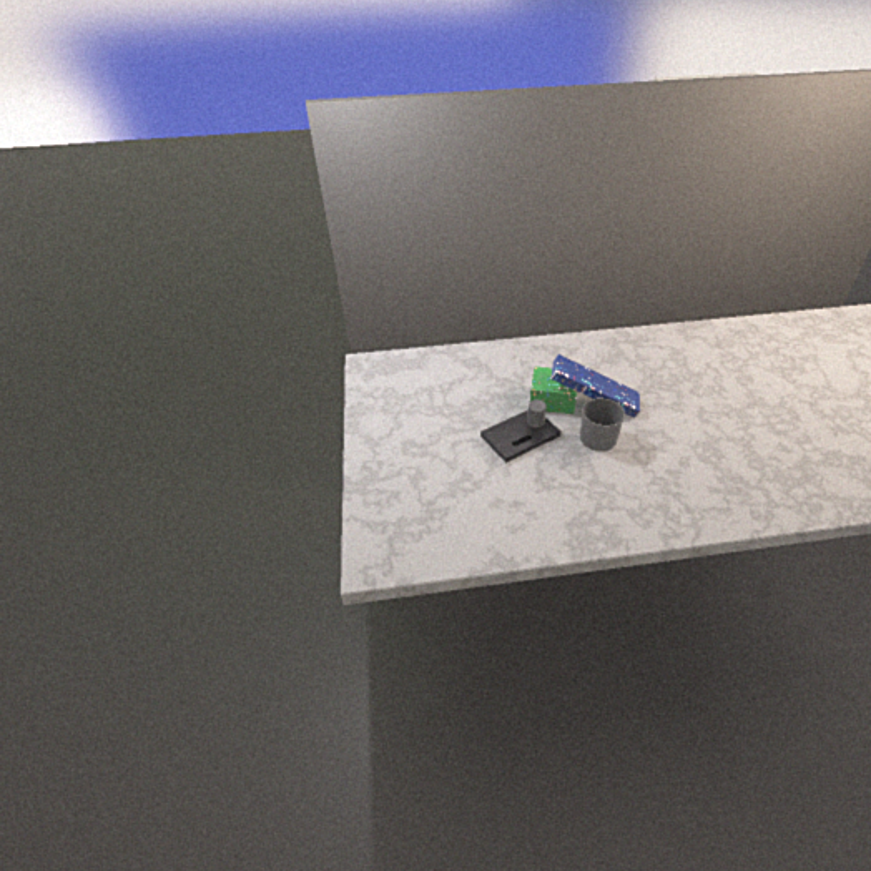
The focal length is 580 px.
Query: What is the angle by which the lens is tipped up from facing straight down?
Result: 46 deg.
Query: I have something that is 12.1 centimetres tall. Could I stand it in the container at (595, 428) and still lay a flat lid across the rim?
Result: No.
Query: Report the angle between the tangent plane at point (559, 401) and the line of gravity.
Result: 2 deg.
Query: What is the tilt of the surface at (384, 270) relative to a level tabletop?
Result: 90 deg.
